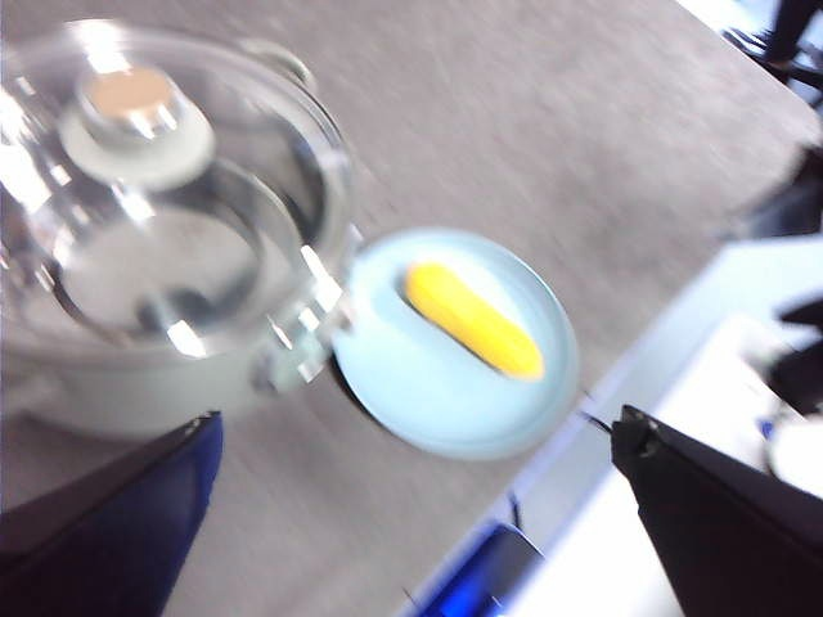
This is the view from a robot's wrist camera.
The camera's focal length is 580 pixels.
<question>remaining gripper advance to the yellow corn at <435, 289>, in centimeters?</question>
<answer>32.2 cm.</answer>
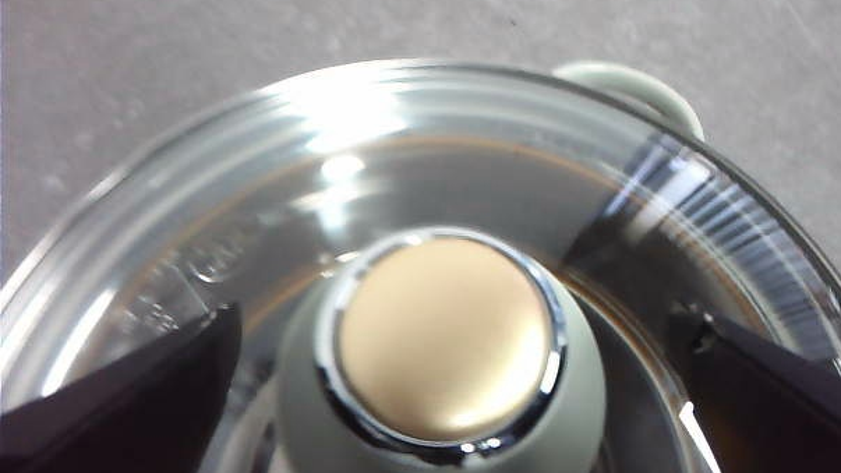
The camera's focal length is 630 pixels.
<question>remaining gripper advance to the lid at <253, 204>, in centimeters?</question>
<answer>7.6 cm.</answer>
